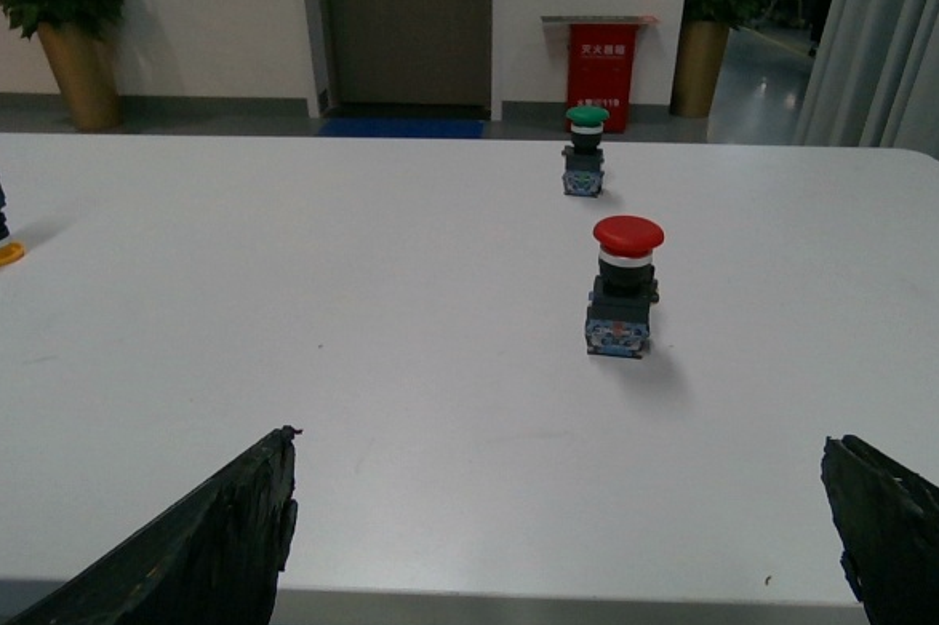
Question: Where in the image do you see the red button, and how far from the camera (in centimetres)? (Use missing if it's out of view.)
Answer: column 626, row 286, 34.4 centimetres

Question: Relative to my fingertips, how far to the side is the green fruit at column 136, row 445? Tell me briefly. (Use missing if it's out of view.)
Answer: missing

